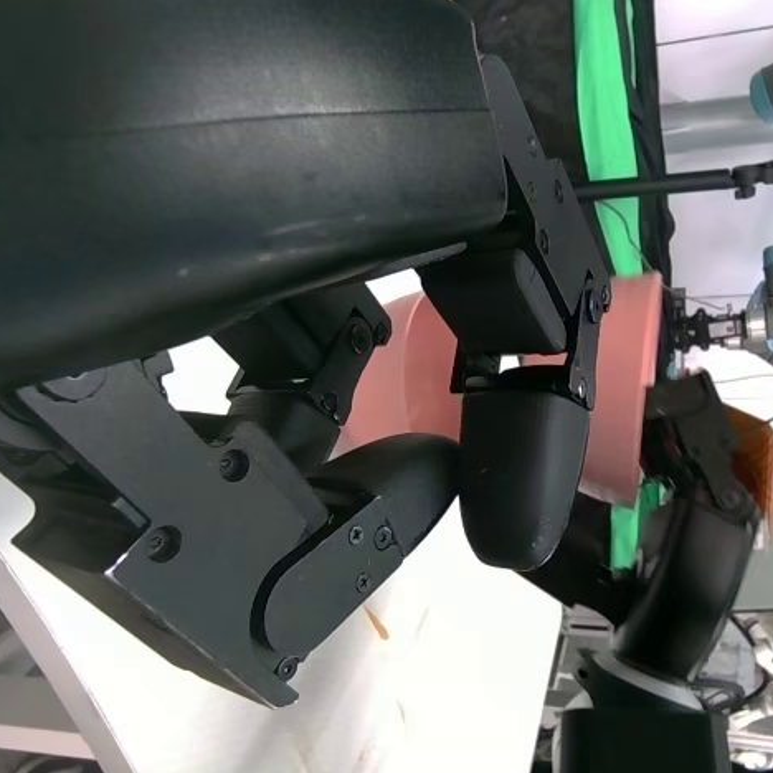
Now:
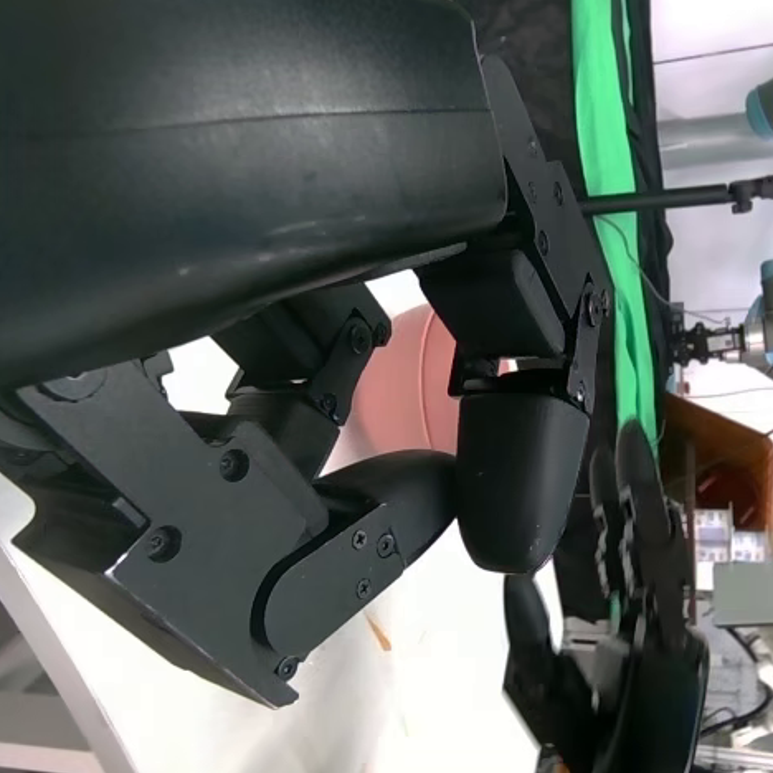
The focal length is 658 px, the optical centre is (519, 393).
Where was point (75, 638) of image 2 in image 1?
[65, 632]
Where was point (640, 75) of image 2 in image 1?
[642, 57]
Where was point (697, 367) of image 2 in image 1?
[698, 353]
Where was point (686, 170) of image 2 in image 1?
[689, 155]
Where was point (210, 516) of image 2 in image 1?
on the gripper
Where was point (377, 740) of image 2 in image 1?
[375, 728]
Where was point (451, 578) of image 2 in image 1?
[451, 562]
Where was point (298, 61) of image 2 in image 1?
on the gripper
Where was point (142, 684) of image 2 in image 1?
[136, 677]
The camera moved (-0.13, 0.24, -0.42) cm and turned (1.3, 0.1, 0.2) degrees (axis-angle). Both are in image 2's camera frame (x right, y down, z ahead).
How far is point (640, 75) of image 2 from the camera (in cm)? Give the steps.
In image 1: (642, 57)
Lens distortion: small
Without the rotation = (642, 57) rotated by (-1.3, -0.1, -0.2) degrees = (638, 75)
Shift in x = 638 - 640 = -2 px, too small to triangulate
Estimated depth ≈ 120.2 cm
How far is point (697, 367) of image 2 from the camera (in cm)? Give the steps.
In image 1: (698, 353)
Lens distortion: small
Without the rotation = (698, 353) rotated by (-1.3, -0.1, -0.2) degrees = (696, 367)
Shift in x = 696 - 697 = -1 px, too small to triangulate
Estimated depth ≈ 210.8 cm
